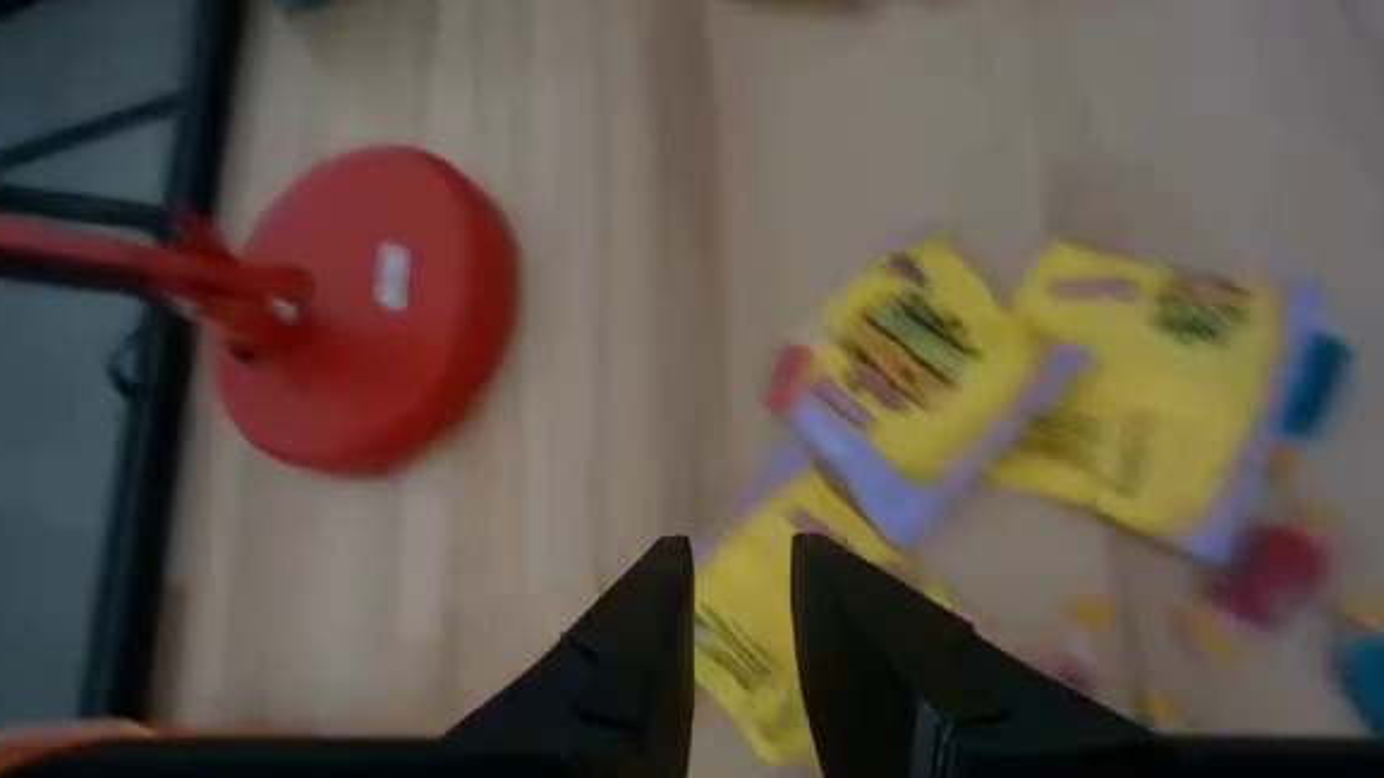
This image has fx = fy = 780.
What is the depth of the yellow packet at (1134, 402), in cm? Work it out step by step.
Physical size: about 7.2 cm
Edges: (1097, 509), (1181, 272)
Apparent size = sqrt((1181 - 1097)^2 + (509 - 272)^2) = 251 px
Depth = focal length * physical size / apparent size = 780 * 7.2 / 251 = 22.4 cm
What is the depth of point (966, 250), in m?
0.259
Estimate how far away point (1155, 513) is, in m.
0.213
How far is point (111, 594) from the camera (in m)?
0.345
